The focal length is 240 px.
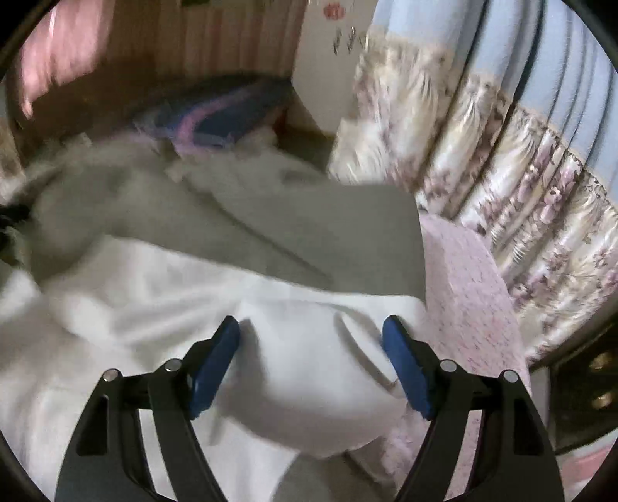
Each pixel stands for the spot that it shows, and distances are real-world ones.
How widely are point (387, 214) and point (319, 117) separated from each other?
2.30 metres

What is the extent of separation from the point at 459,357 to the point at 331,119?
2.35 metres

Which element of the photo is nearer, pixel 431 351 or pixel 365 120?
pixel 431 351

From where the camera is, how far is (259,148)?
0.26 m

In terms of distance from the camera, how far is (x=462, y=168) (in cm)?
27.6

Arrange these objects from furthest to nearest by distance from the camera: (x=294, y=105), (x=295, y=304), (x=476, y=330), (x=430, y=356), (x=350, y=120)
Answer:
(x=294, y=105), (x=350, y=120), (x=476, y=330), (x=295, y=304), (x=430, y=356)

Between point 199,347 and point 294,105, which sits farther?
point 294,105

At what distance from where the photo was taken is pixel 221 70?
2145 mm

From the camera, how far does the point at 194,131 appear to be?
0.94m

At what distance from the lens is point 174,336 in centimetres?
11.4

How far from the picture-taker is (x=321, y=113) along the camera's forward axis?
2.03 meters

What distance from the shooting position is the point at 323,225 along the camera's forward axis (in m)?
0.17

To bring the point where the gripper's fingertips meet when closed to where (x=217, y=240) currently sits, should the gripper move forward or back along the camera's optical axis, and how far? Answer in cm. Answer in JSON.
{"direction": "forward", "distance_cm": 2.1}

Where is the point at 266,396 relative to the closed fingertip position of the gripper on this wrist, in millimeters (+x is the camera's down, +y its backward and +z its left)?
(32, 30, 22)

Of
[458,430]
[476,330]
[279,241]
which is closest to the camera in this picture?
[458,430]

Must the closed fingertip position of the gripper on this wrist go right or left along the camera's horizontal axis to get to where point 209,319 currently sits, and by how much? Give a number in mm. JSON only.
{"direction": "left", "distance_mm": 58}

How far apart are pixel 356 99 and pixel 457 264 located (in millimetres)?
278

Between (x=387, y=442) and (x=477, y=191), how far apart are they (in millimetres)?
381

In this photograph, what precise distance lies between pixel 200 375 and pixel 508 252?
50.4 cm

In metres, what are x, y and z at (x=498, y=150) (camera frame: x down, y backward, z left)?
(-0.160, -0.257, -0.289)

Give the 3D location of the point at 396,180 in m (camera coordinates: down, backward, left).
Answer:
(-0.102, -0.306, -0.119)

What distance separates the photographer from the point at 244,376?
0.10 meters

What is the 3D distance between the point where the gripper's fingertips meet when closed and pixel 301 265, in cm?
3.7

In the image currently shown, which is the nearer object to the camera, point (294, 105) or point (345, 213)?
point (345, 213)

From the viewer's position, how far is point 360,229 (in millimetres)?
162

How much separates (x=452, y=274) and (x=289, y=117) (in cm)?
233.9

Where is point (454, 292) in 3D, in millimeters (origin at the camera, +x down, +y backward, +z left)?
(43, -234, -163)
